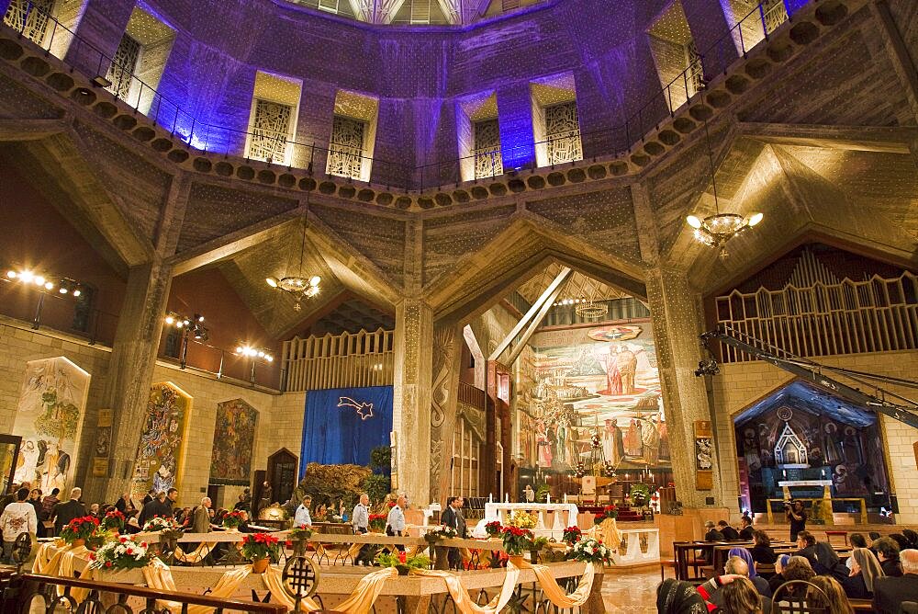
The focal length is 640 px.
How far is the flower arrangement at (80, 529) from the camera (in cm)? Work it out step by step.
Opposite edges: (60, 533), (99, 524)
True size ≈ 38.3 cm
Apparent size = √((99 − 60)² + (533 − 524)²) = 40 px
Distance = focal length × true size / apparent size = 640 × 38.3 / 40 = 612.8 cm
